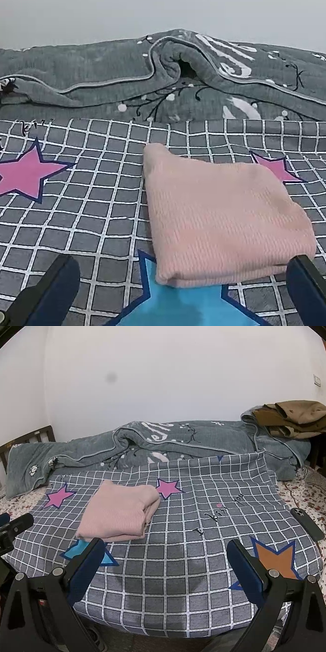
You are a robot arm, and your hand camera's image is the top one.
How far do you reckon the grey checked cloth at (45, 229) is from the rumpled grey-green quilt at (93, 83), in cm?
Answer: about 37.8 cm
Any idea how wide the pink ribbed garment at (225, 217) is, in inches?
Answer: about 7.3 in
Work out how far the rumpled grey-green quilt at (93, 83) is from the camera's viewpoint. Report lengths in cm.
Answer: about 61.1 cm
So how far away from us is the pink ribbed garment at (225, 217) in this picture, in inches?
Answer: about 13.3 in
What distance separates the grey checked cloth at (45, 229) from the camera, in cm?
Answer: about 36.5 cm
